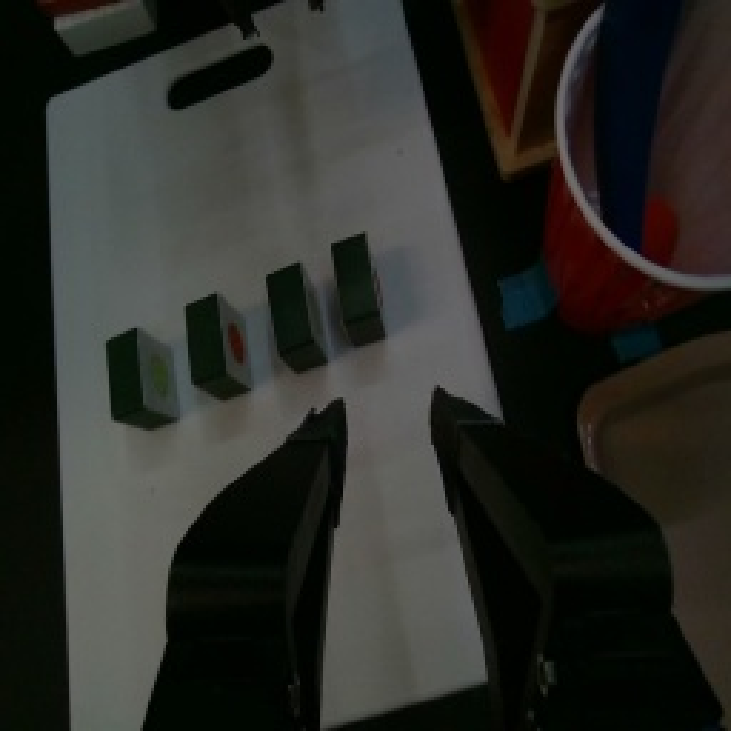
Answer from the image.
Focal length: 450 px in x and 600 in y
What's the additional depth of the surface at (x=135, y=224) compared with the surface at (x=666, y=235) (cm)? Roughly is fine. Number only.
Answer: 8
Which sits closer to the camera, the surface at (x=466, y=229) or the surface at (x=635, y=615), in this frame?
Answer: surface at (x=635, y=615)
How much distance lies between the surface at (x=249, y=164) and the surface at (x=635, y=615), point to point (cm)? Roughly is fine. Number only.
Answer: 27
Depth reading at the surface at (x=232, y=121) (cm)? Roughly is fine. Number only.
Answer: 28
how far is it the surface at (x=466, y=229) to the surface at (x=135, y=224)
Give it in cm. Roughly is fine. Number only.
Answer: 21
Which is the closer of the two, the surface at (x=218, y=506) or the surface at (x=249, y=164)?
Answer: surface at (x=218, y=506)
